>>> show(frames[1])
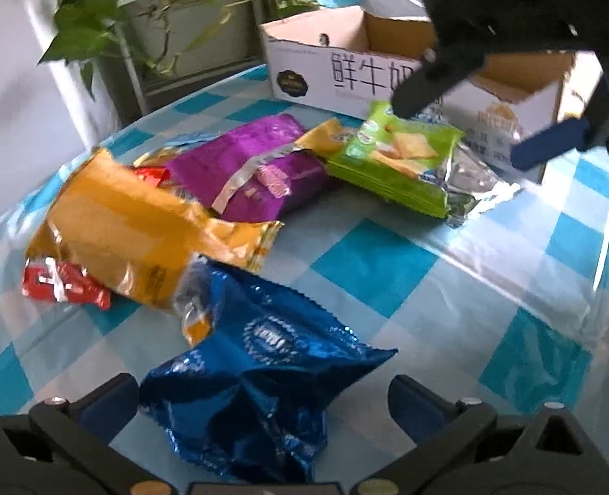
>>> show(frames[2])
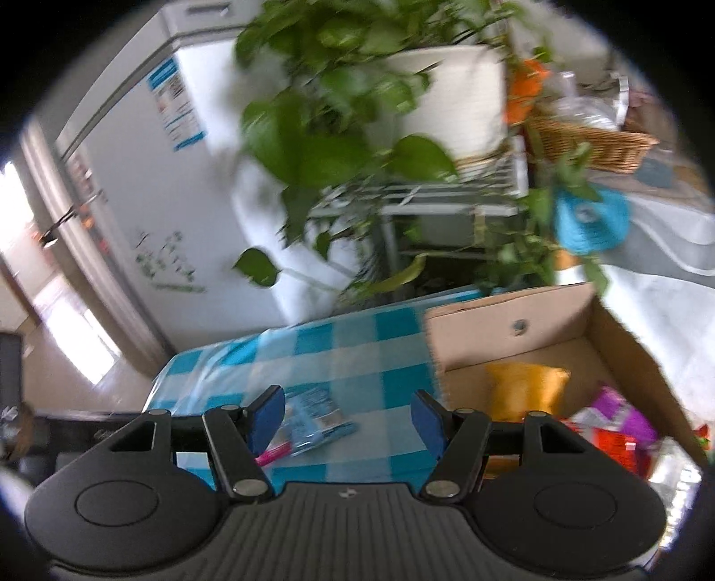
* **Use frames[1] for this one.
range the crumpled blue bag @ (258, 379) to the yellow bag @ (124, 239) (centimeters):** 9.7
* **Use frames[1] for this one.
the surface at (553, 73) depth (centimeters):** 33.0
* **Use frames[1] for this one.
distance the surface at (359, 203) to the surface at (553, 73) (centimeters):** 30.4
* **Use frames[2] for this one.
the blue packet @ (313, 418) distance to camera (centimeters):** 30.4
